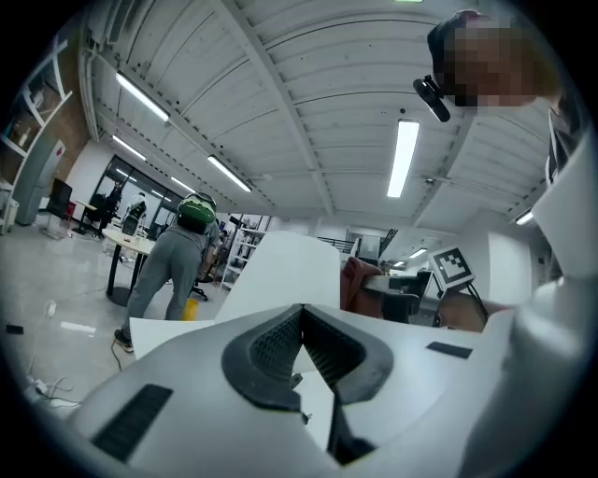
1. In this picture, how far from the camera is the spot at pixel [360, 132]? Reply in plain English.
The depth of the spot at pixel [360, 132] is 4.9 feet.
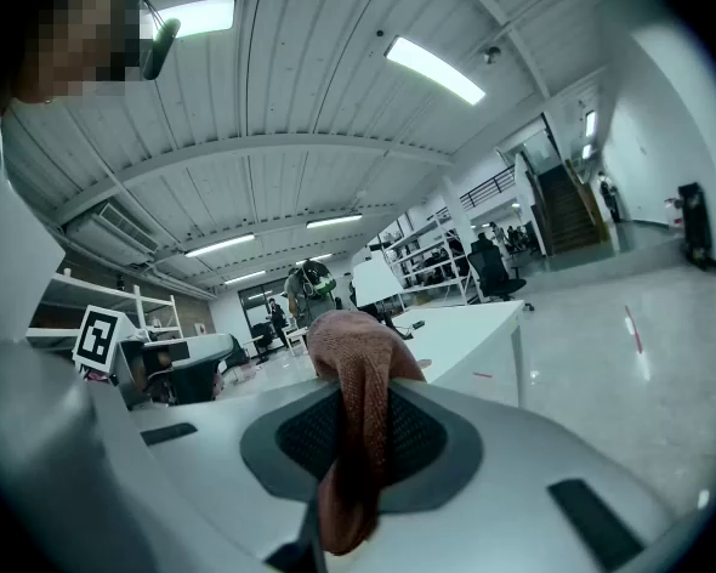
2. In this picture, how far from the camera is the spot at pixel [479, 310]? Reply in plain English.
The depth of the spot at pixel [479, 310] is 2.4 feet.
